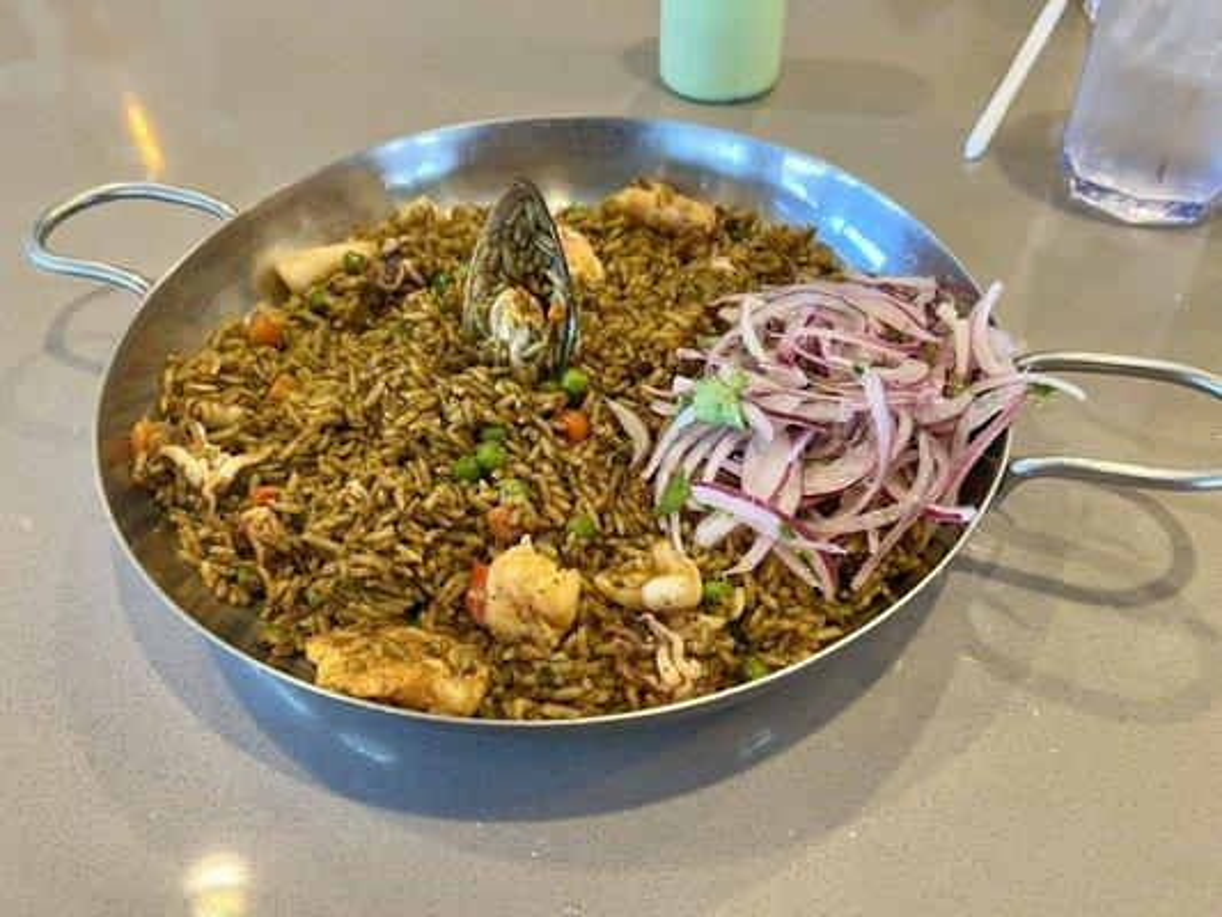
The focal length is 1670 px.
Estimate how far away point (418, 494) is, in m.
0.43
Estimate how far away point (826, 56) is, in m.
0.67
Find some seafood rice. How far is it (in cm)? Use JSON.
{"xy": [484, 473], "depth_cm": 44.0}
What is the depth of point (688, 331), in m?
0.48
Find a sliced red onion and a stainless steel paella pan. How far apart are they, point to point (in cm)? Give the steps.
Sliced red onion: at (842, 418), depth ≈ 42.9 cm
Stainless steel paella pan: at (475, 182), depth ≈ 55.7 cm
Difference across the image ≈ 13.3 cm
Depth difference = 55.7 − 42.9 = 12.8 cm
Total distance = √(difference across the image² + depth difference²) = √(13.3² + 12.8²) = 18.5 cm
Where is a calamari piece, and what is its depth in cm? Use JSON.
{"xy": [400, 668], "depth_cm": 38.7}
